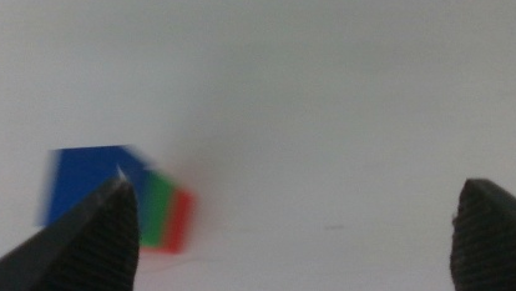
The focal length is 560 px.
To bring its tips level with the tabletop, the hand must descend 0.376 metres.
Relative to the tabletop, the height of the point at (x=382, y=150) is 0.000 metres.
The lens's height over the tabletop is 0.497 metres.
